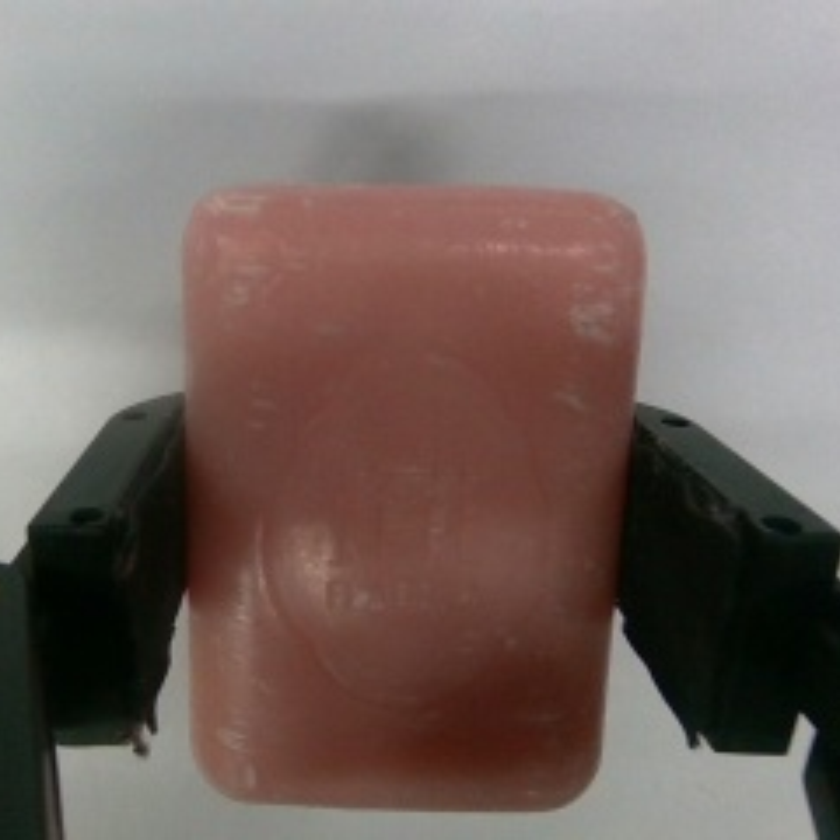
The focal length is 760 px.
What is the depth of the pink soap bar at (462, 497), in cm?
8.3
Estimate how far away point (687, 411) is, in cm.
14.3
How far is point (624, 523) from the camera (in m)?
0.09
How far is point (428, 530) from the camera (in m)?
0.08
